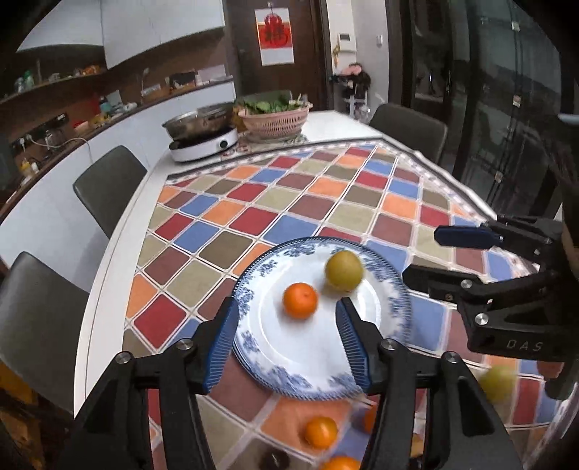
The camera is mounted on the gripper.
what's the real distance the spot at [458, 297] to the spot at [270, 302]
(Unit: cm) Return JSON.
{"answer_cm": 20.8}
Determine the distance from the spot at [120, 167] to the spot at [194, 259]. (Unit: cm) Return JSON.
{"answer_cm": 66.4}
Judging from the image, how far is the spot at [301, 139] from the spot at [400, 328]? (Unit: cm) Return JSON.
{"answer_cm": 64.7}
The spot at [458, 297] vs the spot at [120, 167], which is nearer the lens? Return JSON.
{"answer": "spot at [458, 297]"}
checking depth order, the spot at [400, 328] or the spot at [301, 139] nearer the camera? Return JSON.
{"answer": "spot at [400, 328]"}
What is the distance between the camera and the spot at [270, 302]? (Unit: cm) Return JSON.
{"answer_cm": 26.1}
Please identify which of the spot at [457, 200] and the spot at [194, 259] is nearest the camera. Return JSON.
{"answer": "spot at [194, 259]"}
